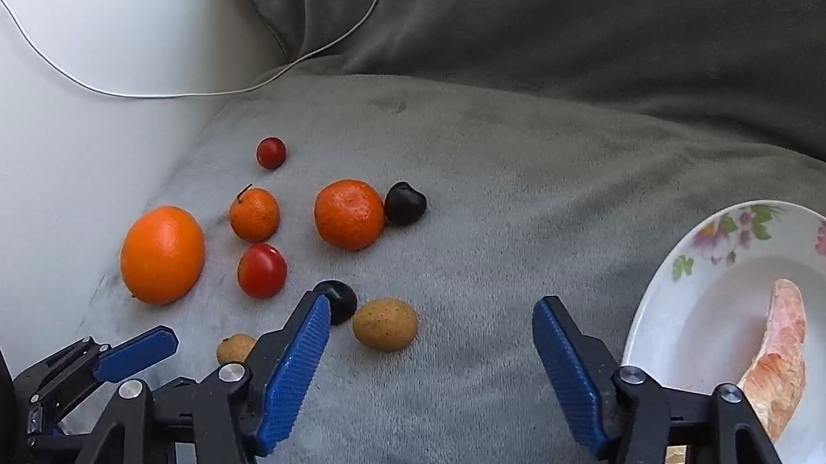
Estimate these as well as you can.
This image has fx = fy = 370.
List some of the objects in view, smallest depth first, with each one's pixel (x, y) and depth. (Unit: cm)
black round fruit: [343, 300]; 18.4 cm
orange fruit: [349, 214]; 20.0 cm
red cherry tomato: [262, 270]; 20.0 cm
orange fruit: [162, 254]; 20.3 cm
black round fruit: [404, 205]; 21.0 cm
orange fruit: [254, 214]; 22.5 cm
red cherry tomato: [271, 152]; 27.3 cm

